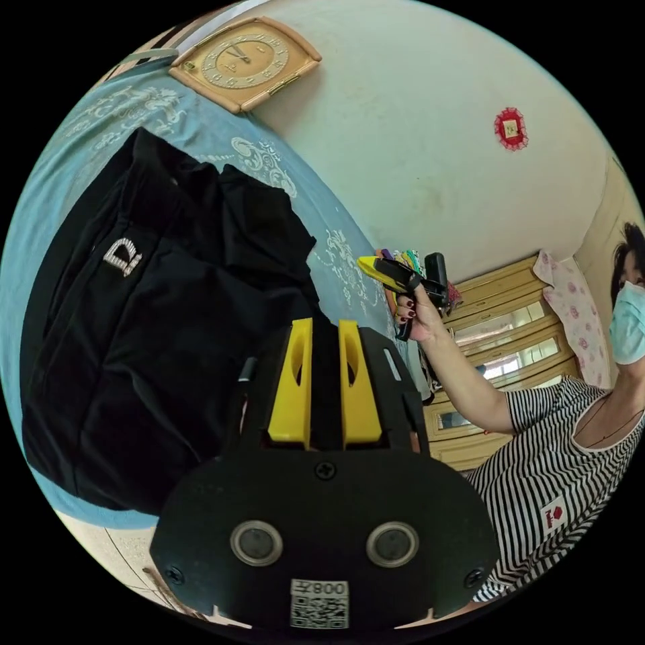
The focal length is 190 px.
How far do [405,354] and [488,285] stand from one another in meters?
1.908

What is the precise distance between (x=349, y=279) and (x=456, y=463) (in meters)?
2.517

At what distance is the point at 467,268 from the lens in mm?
1844

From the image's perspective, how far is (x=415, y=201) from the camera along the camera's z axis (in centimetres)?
105.3

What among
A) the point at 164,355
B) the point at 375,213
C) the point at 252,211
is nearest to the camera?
the point at 164,355

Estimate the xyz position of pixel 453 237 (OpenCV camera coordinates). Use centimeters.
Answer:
(117.8, -82.9, 138.4)

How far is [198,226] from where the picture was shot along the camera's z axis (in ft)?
0.642

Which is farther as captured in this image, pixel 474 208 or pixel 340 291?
pixel 474 208

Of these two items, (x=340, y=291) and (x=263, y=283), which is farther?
(x=340, y=291)

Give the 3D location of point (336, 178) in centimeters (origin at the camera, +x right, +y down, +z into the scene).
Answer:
(7.0, -86.5, 89.4)

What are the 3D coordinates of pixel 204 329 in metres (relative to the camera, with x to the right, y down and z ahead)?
(-0.145, 0.002, 0.201)

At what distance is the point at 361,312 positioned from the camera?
782 millimetres

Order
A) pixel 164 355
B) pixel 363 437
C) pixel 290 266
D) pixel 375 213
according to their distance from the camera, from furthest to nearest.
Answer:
pixel 375 213
pixel 290 266
pixel 164 355
pixel 363 437

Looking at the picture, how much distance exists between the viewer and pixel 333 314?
0.570 meters

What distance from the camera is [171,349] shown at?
0.520ft

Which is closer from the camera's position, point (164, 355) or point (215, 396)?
point (164, 355)

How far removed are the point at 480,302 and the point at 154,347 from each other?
2707mm

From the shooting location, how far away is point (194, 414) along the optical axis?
0.164 m

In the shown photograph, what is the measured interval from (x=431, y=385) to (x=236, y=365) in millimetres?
1605

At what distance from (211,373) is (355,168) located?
1.193 meters

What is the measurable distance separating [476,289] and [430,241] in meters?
1.128

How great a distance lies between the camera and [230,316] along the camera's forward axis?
0.780ft

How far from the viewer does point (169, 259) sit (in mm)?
173
